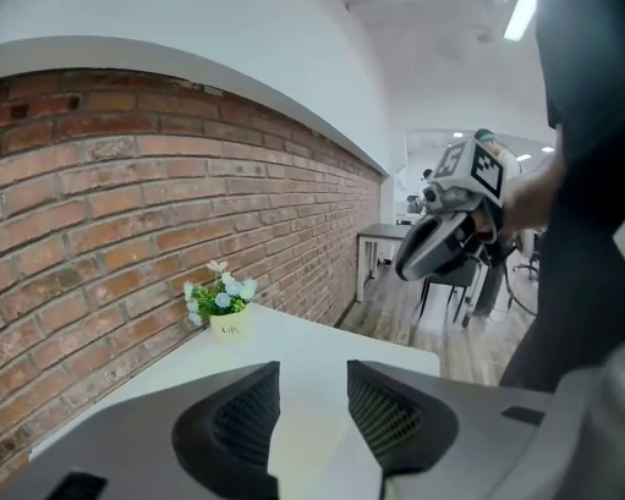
1. From this vantage point, how far off is point (339, 311)? Use a full sentence.
The estimated depth of point (339, 311) from the camera is 155.0 centimetres.
2. Work out how far point (444, 338) is from the camera's viewpoint. Use a full sentence.
Looking through the camera, point (444, 338) is about 126.4 centimetres away.
3. If I'm looking through this camera, how far away is point (330, 353)? Use a full sentence.
The range from the camera to point (330, 353) is 38.1 centimetres.
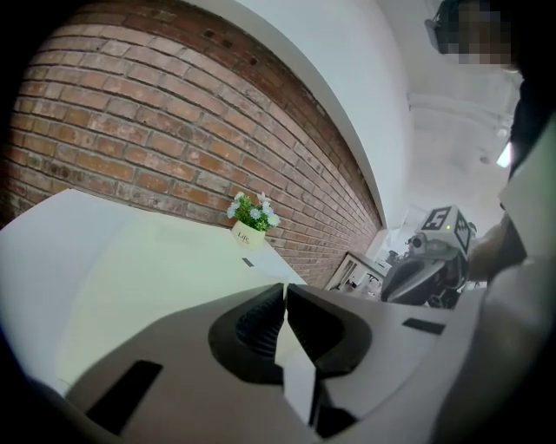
4. From this vantage point, how far off is point (364, 149)? Use a full sentence.
The estimated depth of point (364, 149) from the camera is 62.1 centimetres.
5. Work out how far point (291, 174) is from the camera's viewpoint. Use a full sentence.
Looking through the camera, point (291, 174) is about 59.9 centimetres away.
6. If I'm looking through this camera, how far away is point (390, 178)? Use a full sentence.
The range from the camera to point (390, 178) is 112.2 centimetres.
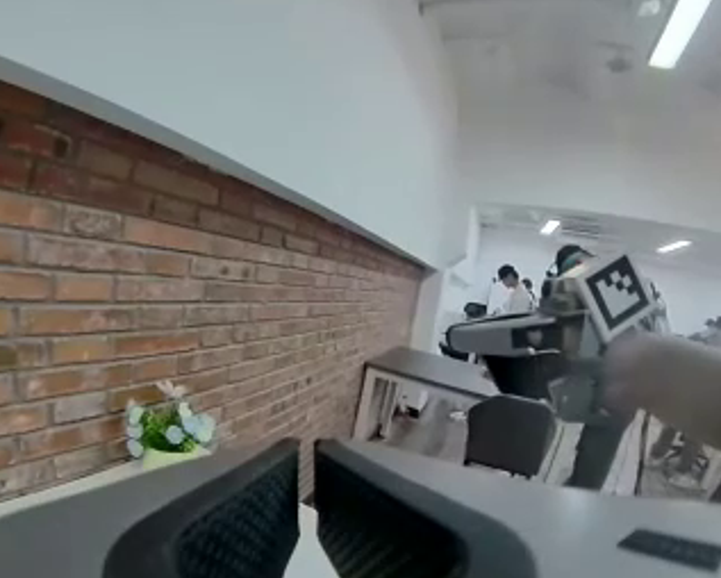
7. From this vantage point, how far off is point (330, 360)? Use a full sentence.
The estimated depth of point (330, 360) from the camera is 160.0 centimetres.
8. Work out how far point (378, 73) is from the camera's viewpoint. Use a full sentence.
Looking through the camera, point (378, 73) is about 121.2 centimetres away.
9. If I'm looking through this camera, how far away is point (326, 271)? Use a full sentence.
The range from the camera to point (326, 271) is 138.6 centimetres.
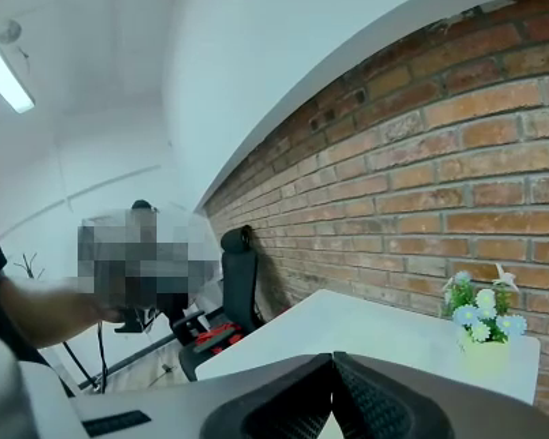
10. From this vantage point, how far off is point (218, 297)? Use a full sentence.
The estimated depth of point (218, 297) from the camera is 274.3 centimetres.
11. Work out how far point (448, 192) is from the camera's viewpoint. Use a full sentence.
Looking through the camera, point (448, 192) is about 34.5 centimetres away.
12. If I'm looking through this camera, how far away is point (330, 258)? Use a full sentence.
The range from the camera to point (330, 258) is 77.8 centimetres.
